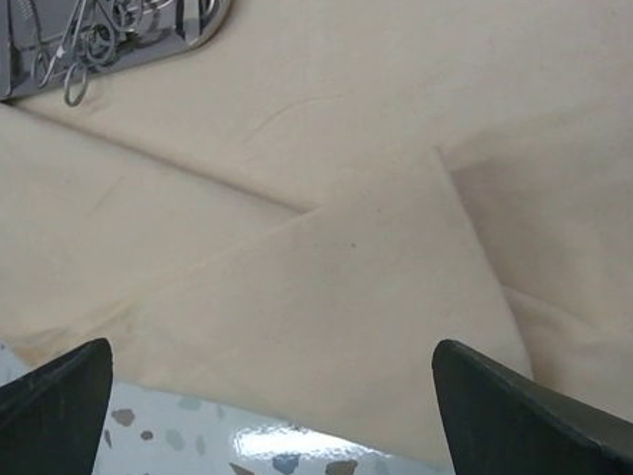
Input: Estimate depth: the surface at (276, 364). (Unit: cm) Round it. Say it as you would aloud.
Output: Twenty-nine centimetres
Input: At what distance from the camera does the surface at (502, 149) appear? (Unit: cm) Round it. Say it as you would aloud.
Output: Twenty-five centimetres
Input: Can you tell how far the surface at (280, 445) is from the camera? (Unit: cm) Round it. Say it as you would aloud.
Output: Twenty-nine centimetres
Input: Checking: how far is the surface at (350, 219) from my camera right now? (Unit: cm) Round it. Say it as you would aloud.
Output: Twenty-eight centimetres
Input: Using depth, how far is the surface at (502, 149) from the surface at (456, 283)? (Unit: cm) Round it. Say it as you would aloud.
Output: Six centimetres
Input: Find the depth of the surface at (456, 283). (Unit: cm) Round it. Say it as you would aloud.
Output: Twenty-five centimetres
